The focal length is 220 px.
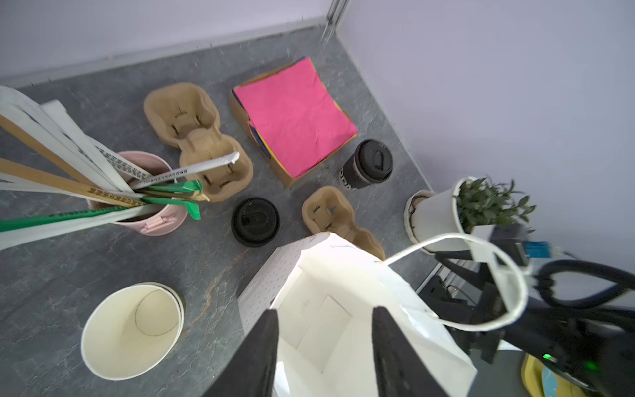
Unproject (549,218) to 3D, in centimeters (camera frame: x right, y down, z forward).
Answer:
(50.9, 4.8, 49.5)

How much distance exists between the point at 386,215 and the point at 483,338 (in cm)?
35.4

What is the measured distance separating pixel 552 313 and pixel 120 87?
2.298 feet

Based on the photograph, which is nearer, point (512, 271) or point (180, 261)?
point (512, 271)

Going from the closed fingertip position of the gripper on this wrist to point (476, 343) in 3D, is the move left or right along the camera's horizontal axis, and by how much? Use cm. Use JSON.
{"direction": "right", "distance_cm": 16.0}

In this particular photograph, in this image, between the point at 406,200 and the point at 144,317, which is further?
the point at 406,200

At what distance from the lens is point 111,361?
24.9cm

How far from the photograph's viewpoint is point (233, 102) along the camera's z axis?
448mm

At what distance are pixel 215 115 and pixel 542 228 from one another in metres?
0.744

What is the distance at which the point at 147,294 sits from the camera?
0.325m

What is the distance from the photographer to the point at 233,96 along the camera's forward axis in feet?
1.432

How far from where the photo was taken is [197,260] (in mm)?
391

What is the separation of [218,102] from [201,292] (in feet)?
1.171

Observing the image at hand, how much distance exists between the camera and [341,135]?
1.673 ft

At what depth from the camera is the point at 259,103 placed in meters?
0.453

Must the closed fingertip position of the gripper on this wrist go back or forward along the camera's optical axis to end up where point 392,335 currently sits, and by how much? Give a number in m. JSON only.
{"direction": "back", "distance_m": 0.019}

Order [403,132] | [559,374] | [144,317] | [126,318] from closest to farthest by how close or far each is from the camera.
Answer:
[559,374] → [126,318] → [144,317] → [403,132]

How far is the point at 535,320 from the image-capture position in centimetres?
22.2

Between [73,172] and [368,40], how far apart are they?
667 mm

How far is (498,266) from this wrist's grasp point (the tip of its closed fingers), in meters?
0.220

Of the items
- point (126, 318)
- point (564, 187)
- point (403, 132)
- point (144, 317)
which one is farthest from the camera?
point (403, 132)

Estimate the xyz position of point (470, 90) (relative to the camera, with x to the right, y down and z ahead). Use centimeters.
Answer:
(34.0, -22.2, 50.2)

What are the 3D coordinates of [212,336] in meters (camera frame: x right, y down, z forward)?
(-0.181, 0.221, 0.372)

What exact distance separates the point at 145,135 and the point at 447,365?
55.9 cm

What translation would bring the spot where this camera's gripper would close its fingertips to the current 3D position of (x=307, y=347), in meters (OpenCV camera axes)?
(-0.024, 0.211, 0.315)

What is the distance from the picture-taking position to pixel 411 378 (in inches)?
2.39

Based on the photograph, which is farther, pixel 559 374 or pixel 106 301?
pixel 106 301
